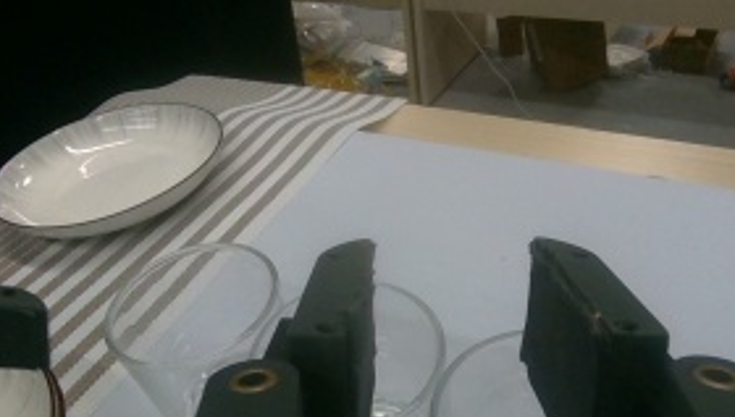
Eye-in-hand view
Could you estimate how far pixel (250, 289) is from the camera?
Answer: around 0.273 m
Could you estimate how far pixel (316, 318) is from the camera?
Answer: around 0.077 m
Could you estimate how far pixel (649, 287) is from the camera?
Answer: around 0.321 m
